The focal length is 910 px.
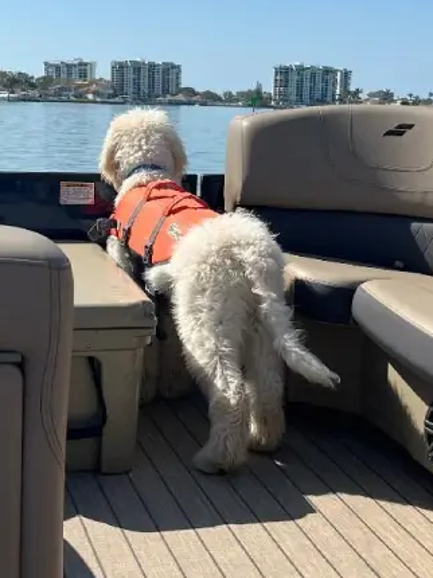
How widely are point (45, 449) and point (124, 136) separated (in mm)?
3409

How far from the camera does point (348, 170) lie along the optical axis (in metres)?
4.69

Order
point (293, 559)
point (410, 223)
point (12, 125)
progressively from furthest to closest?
1. point (12, 125)
2. point (410, 223)
3. point (293, 559)

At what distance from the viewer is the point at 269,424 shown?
144 inches

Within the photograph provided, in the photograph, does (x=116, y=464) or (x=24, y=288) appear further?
(x=116, y=464)

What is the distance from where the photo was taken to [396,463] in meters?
3.69

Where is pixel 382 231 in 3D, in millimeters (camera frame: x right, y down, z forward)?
(848, -292, 4654)

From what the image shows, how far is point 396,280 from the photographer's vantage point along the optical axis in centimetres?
410

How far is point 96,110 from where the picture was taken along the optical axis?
717 centimetres

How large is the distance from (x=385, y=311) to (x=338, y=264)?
0.85m

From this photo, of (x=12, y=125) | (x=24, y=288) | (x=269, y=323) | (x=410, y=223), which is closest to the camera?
(x=24, y=288)

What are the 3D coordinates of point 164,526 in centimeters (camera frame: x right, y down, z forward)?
(-17, 80, 308)

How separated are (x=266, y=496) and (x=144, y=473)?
1.63 ft

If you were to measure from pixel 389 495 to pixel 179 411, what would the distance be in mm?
1163

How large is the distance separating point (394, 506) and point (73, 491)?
3.84 feet

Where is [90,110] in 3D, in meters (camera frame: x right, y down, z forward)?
(-1.04, -1.47, 7.61)

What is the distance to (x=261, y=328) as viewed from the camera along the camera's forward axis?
352cm

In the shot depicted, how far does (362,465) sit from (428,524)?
1.77ft

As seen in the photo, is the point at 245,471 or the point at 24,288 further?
the point at 245,471

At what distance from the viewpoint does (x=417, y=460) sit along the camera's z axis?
3.51 metres

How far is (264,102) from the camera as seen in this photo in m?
6.08

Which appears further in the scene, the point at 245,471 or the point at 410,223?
the point at 410,223

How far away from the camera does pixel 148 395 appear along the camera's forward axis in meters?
4.25
